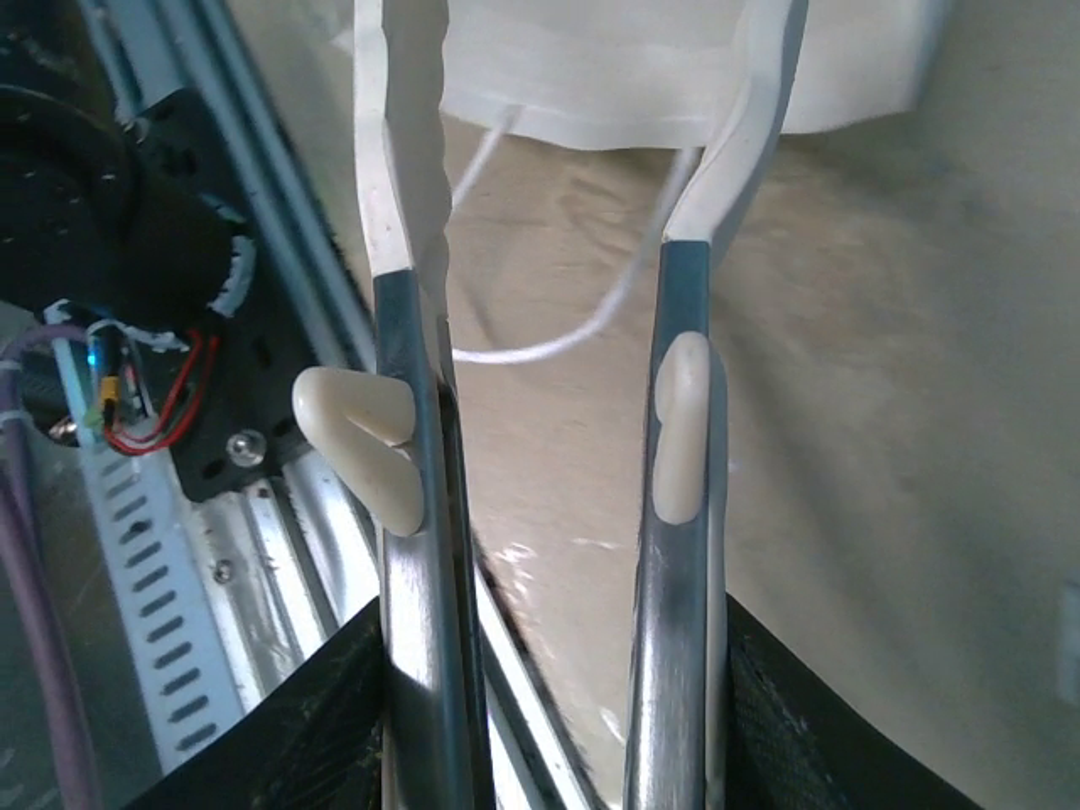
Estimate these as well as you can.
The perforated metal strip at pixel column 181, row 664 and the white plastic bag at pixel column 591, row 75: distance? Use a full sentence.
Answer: The perforated metal strip at pixel column 181, row 664 and the white plastic bag at pixel column 591, row 75 sit about 28.4 centimeters from each other.
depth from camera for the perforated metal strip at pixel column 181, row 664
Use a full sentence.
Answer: The camera sees the perforated metal strip at pixel column 181, row 664 at a depth of 25.8 centimeters.
